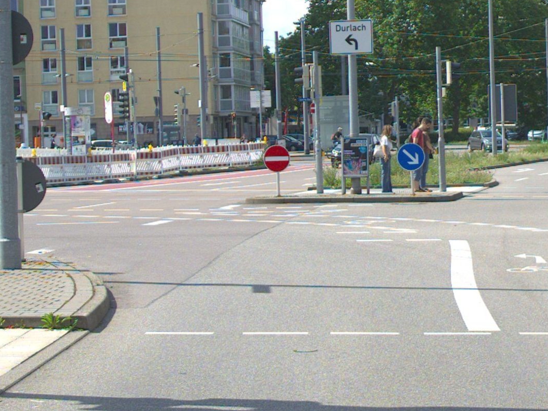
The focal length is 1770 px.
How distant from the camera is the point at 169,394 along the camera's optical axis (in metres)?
10.7

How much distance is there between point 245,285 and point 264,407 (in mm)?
7964

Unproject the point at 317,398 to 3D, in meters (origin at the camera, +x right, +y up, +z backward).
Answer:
(0.25, -1.12, -10.39)

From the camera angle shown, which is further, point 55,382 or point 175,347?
point 175,347

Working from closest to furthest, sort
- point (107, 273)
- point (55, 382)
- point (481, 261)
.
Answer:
point (55, 382) < point (107, 273) < point (481, 261)

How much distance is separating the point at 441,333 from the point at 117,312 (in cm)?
282

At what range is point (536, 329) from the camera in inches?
551

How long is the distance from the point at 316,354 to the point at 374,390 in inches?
73.1

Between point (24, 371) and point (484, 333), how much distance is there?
3.88m

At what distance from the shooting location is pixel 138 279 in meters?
18.9

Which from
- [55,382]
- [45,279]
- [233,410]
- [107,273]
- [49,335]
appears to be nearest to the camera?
[233,410]

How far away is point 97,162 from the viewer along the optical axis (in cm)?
6266

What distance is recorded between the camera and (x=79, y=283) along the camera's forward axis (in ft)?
55.5

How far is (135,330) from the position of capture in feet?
46.3

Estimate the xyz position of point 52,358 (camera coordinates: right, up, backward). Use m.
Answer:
(-1.51, -1.04, -12.13)

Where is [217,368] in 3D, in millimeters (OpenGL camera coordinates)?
(-371, -1067, -11714)

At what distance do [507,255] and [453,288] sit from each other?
4549mm

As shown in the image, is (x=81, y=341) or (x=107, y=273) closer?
(x=81, y=341)

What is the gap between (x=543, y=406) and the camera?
398 inches

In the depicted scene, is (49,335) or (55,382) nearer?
(55,382)

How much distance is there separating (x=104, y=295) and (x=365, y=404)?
5980mm

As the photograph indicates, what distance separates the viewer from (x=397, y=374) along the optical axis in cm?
1143

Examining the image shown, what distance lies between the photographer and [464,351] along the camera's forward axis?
1265cm
